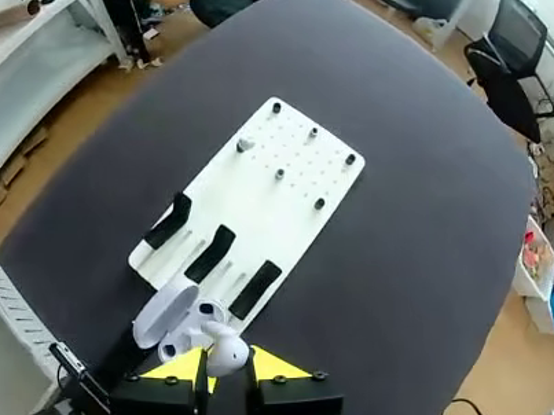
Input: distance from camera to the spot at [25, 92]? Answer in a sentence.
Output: The distance from the camera to the spot at [25, 92] is 100.9 cm.
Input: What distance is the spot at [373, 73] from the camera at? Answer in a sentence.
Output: From where the picture was taken, the spot at [373, 73] is about 45.7 cm away.
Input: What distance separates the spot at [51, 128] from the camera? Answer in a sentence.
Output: The estimated depth of the spot at [51, 128] from the camera is 113.1 cm.
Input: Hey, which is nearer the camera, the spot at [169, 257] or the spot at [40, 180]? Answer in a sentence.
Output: Of the spot at [169, 257] and the spot at [40, 180], the camera is closer to the spot at [169, 257].
